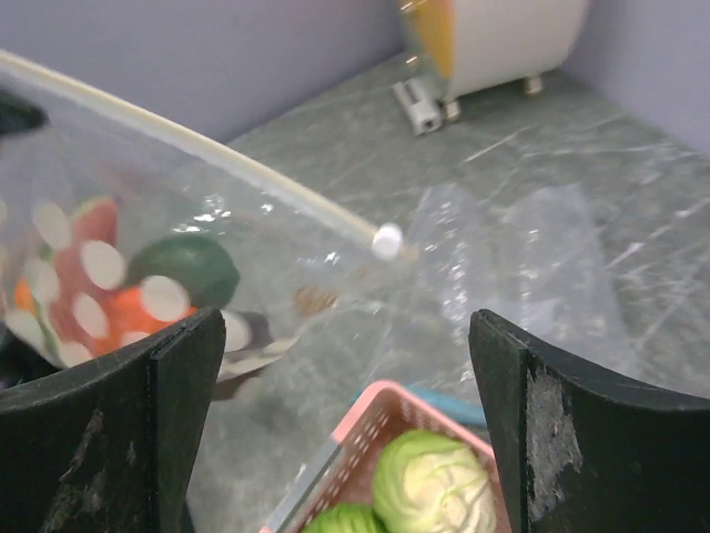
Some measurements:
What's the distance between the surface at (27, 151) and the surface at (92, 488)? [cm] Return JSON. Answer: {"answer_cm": 23.7}
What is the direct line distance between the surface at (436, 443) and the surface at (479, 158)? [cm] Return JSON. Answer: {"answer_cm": 39.7}
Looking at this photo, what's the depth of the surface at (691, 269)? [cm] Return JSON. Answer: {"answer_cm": 45.5}
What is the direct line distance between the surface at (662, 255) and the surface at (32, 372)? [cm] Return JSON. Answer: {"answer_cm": 65.1}
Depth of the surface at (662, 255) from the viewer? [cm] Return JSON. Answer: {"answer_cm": 46.8}
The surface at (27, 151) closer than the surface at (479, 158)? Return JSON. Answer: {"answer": true}
